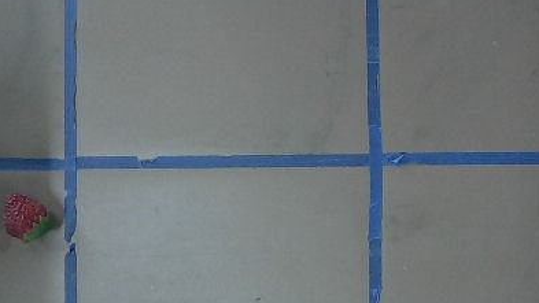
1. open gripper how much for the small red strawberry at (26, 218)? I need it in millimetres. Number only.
34
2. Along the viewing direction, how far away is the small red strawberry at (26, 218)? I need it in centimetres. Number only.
48.4
